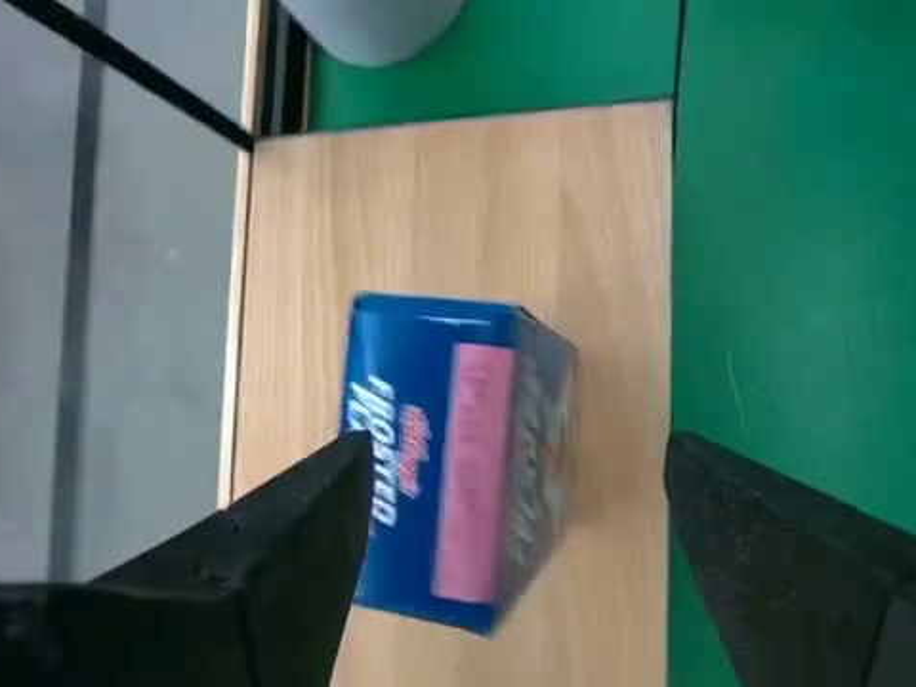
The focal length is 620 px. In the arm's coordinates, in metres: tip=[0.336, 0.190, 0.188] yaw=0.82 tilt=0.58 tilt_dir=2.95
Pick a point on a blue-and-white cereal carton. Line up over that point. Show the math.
Blue-and-white cereal carton: pixel (460, 458)
Where the gripper would land: (610, 443)
Error right in the picture ≈ -0.018 m
Error up in the picture ≈ -0.002 m
Picture right, in the arm's axes = (cos(yaw), sin(yaw)) = (cos(0.82), sin(0.82)) = (0.682, 0.731)
Picture up, in the arm's axes = (-sin(yaw), cos(yaw)) = (-0.731, 0.682)
Move = error right * picture right + error up * picture up = -0.018 * (0.682, 0.731) + (-0.002) * (-0.731, 0.682) = (-0.011, -0.015) m
Target = tip + move = (0.336, 0.190) + (-0.011, -0.015) = (0.325, 0.175) m
Distance to move = sqrt((-0.011)^2 + (-0.015)^2) = 0.019 m
Lined up to begin with (within 0.02 m)? 0.019 < 0.02, so yes
